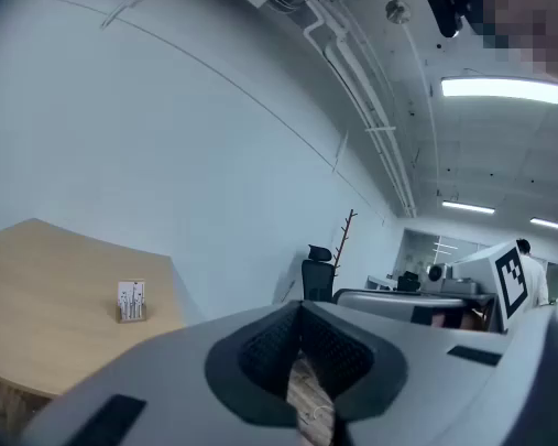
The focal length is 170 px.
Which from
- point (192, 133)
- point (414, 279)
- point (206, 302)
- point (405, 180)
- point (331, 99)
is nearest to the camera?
point (192, 133)

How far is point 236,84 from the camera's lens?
107.2 cm

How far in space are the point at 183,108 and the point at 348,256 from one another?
2701 mm

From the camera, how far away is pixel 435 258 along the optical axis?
2.915 metres

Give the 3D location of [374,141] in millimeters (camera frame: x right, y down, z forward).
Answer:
(1251, -1087, 1837)

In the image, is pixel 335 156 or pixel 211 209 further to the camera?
pixel 335 156

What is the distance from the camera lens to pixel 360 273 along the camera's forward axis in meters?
2.908

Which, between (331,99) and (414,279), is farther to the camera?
(414,279)

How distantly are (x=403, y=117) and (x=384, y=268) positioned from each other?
3429mm

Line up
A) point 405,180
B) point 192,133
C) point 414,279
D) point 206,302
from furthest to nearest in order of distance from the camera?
1. point 414,279
2. point 405,180
3. point 206,302
4. point 192,133

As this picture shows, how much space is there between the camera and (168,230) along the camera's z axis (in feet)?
3.392

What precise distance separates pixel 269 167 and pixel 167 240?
0.976 meters

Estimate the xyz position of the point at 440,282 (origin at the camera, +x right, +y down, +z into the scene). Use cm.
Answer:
(16.5, 6.4, 12.0)

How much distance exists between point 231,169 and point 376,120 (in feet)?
5.779

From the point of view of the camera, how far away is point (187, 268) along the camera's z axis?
114.5 cm

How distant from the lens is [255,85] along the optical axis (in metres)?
1.162

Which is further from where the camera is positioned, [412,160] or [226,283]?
[412,160]

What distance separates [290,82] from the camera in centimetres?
133.3

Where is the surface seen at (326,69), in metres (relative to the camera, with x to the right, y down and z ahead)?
(0.547, -1.921, 1.559)

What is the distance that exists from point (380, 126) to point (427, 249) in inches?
133.54

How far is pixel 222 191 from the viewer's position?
1.216 m

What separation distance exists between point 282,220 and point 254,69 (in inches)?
55.15

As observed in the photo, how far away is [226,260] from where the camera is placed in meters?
1.321
